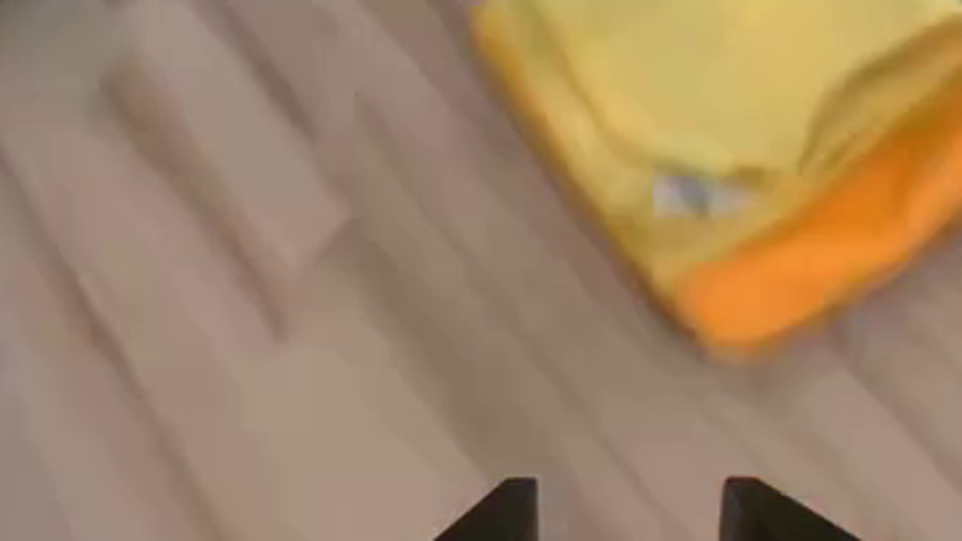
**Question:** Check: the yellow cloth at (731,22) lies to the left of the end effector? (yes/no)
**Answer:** No

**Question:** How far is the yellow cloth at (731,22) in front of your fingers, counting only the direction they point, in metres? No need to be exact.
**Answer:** About 0.26 m

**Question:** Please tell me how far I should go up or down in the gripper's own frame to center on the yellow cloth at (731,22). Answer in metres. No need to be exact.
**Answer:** 0.06 m up

